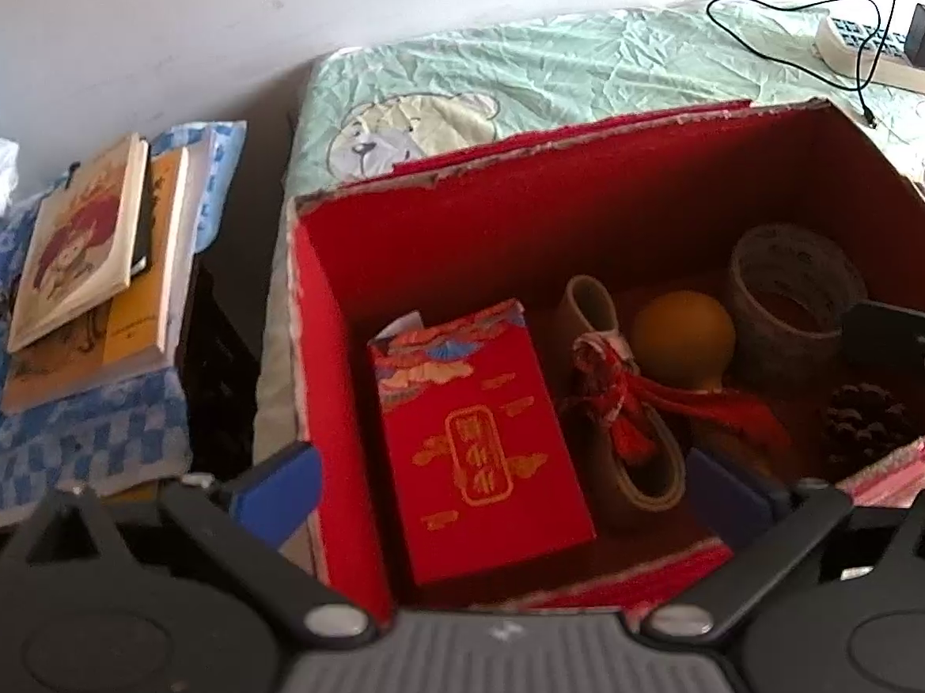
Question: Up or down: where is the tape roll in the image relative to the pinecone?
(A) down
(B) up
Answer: (B)

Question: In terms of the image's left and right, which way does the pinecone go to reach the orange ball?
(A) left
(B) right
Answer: (A)

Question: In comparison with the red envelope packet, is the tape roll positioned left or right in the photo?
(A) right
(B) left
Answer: (A)

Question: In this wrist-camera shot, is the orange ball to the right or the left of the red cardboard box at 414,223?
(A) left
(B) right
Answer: (B)

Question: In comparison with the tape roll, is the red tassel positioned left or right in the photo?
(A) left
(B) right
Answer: (A)

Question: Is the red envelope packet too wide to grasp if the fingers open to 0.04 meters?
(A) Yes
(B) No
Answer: (A)

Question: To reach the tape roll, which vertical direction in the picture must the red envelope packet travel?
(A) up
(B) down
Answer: (A)

